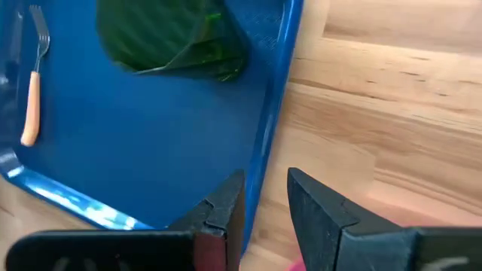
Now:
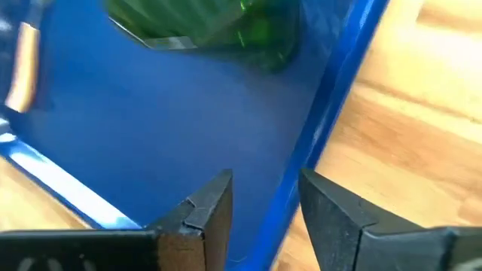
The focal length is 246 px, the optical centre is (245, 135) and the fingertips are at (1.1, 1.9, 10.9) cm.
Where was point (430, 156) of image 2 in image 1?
[351, 127]
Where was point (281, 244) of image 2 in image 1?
[254, 218]
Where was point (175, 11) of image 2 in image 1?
[152, 48]
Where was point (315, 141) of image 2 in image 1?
[267, 133]
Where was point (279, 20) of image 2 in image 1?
[230, 45]
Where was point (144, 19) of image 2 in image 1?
[129, 55]
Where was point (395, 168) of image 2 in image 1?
[329, 140]
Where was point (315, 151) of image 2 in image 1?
[269, 140]
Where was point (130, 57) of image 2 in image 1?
[121, 86]
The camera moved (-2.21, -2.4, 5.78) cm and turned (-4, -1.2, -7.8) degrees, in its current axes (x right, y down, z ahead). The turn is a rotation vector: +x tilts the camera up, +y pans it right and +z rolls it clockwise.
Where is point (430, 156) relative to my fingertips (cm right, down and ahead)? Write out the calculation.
Match in image 1: (351, 127)
Lens distortion: small
Corrected for the turn = (351, 127) rotated by (4, 1.2, 7.8) degrees = (359, 125)
Parallax in x = 359 − 430 = -71 px
Pixels from centre = 359 − 245 = 114 px
Depth = (focal length × move right − pixels from centre × move ahead) ÷ parallax = (246 × (-2.21) − 114 × 5.78) ÷ (-71) = (-543.66 − 658.92) ÷ (-71) = -1202.58 ÷ (-71) = 16.9 cm
Right of the camera = (x − centre x) × depth ÷ focal length = (430 − 245) × 16.9 ÷ 246 = 12.7 cm
Down from the camera = (y − centre y) × depth ÷ focal length = (156 − 135) × 16.9 ÷ 246 = 1.4 cm
From the fingertips = (right, down, depth) − fingertips = (12.7, 1.4, 16.9) − (1.1, 1.9, 10.9) = (11.6, -0.5, 6.0) cm
Between the fingers? no
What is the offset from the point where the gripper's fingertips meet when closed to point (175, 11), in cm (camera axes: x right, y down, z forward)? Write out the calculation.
Match in image 1: (152, 48)
Lens distortion: small
Corrected for the turn = (152, 48) rotated by (4, 1.2, 7.8) degrees = (169, 17)
Parallax in x = 169 − 175 = -6 px, too small to triangulate
Depth ≈ 11.0 cm
Right of the camera = (x − centre x) × depth ÷ focal length = (175 − 245) × 11.0 ÷ 246 = -3.1 cm
Down from the camera = (y − centre y) × depth ÷ focal length = (11 − 135) × 11.0 ÷ 246 = -5.5 cm
From the fingertips = (right, down, depth) − fingertips = (-3.1, -5.5, 11.0) − (1.1, 1.9, 10.9) = (-4.2, -7.4, 0.1) cm
Between the fingers? no
